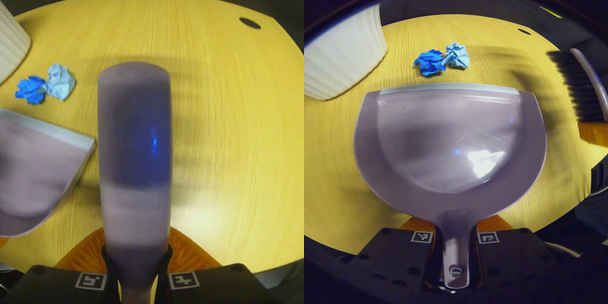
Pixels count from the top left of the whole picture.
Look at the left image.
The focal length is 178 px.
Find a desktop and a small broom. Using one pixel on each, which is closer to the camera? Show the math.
Desktop: pixel (247, 147), depth ≈ 18.6 cm
Small broom: pixel (134, 163), depth ≈ 8.0 cm
Depths: 8.0 < 18.6
Answer: small broom
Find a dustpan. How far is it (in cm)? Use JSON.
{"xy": [19, 174], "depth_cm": 20.8}
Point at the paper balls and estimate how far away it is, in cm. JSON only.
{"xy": [33, 90], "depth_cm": 19.3}
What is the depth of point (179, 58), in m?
0.208
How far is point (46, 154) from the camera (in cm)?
20.6
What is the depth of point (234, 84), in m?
0.197
